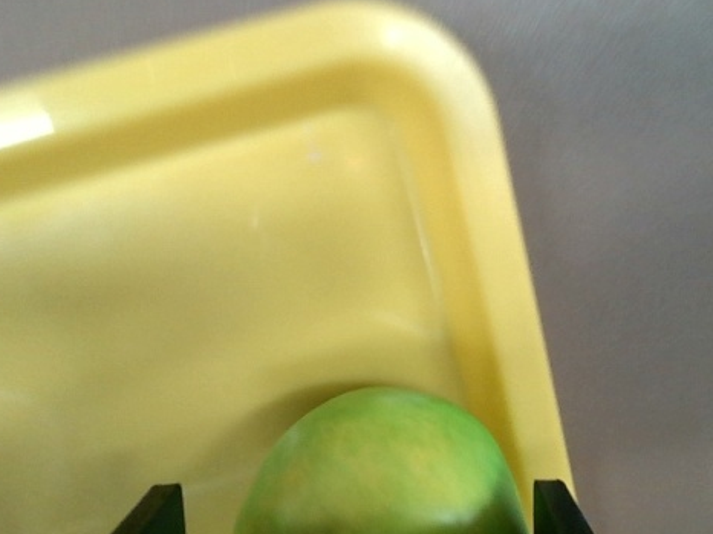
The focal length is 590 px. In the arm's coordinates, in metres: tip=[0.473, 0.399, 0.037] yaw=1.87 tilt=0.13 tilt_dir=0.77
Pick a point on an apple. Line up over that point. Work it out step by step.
Apple: at (386, 517)
Going straight down, the gripper lands at: (359, 493)
Gap right in the image ≈ 0.007 m
Gap up in the image ≈ 0.008 m (as if seen from straight overhead; perspective puts the point's pixel below the landing spot)
Image right, in the arm's axes = (cos(yaw), sin(yaw)) = (cos(1.87), sin(1.87)) = (-0.295, 0.956)
Image up, in the arm's axes = (-sin(yaw), cos(yaw)) = (-0.956, -0.295)
Move = gap right × image right + gap up × image up = 0.007 × (-0.295, 0.956) + 0.008 × (-0.956, -0.295) = (-0.010, 0.004) m
Goal = tip + move = (0.473, 0.399) + (-0.010, 0.004) = (0.463, 0.403) m
Distance to move = √((-0.010)² + 0.004²) = 0.011 m
Lined up already (within 0.02 m)? 0.011 < 0.02, so yes
